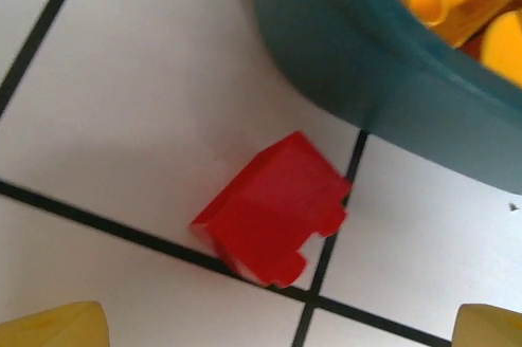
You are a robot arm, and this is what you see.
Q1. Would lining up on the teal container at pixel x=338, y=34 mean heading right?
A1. Yes

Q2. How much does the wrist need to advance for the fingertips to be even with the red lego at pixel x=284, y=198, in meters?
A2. 0.014 m

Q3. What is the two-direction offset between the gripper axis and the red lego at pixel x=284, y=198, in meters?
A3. 0.001 m to the right, 0.024 m up

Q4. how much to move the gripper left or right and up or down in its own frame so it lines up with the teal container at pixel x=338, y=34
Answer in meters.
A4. 0.012 m to the right, 0.059 m up

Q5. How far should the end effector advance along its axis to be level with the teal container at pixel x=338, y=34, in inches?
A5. 0.9 in

